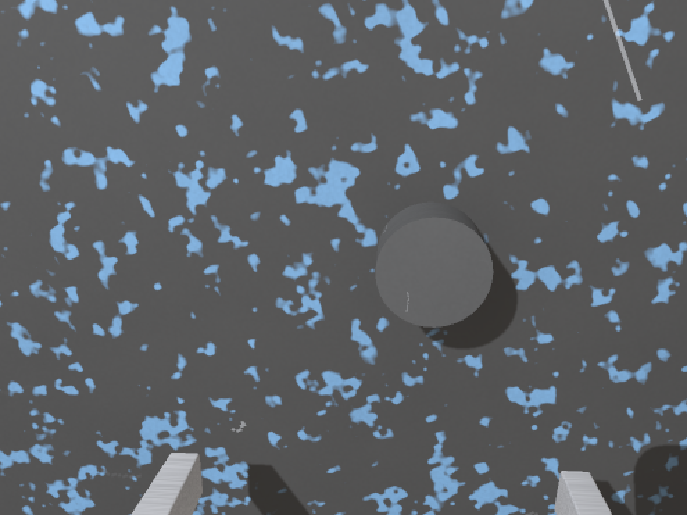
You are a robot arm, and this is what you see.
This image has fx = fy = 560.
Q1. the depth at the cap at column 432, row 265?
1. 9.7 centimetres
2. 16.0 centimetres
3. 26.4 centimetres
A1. 1

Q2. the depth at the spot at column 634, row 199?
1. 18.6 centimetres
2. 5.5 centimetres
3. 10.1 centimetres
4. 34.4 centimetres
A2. 3

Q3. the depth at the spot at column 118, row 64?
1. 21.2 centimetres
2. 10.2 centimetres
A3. 2

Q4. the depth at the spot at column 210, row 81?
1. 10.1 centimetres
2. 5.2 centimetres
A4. 1

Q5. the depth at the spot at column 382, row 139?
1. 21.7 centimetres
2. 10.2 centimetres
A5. 2

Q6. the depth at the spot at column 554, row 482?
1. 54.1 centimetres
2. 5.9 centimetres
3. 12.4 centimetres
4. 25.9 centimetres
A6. 3

